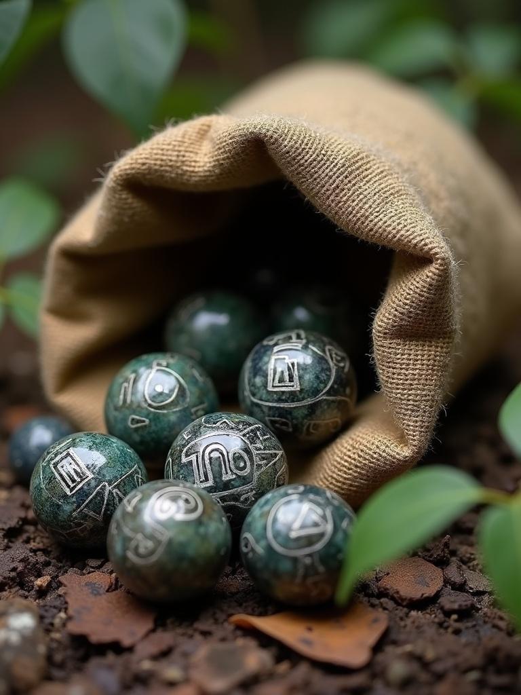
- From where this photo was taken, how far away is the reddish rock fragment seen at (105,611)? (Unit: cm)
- 22.0 centimetres
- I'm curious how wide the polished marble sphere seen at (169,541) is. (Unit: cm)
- 2.0 centimetres
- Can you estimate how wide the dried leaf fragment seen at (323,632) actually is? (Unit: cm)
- 0.9 centimetres
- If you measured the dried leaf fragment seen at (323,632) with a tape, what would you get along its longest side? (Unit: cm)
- 2.5 centimetres
